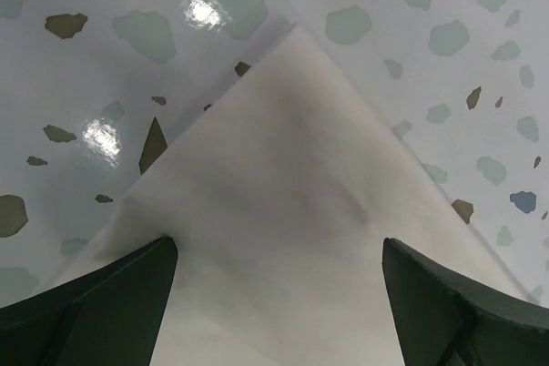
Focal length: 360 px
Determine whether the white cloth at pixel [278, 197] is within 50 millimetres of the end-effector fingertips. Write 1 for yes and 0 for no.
1
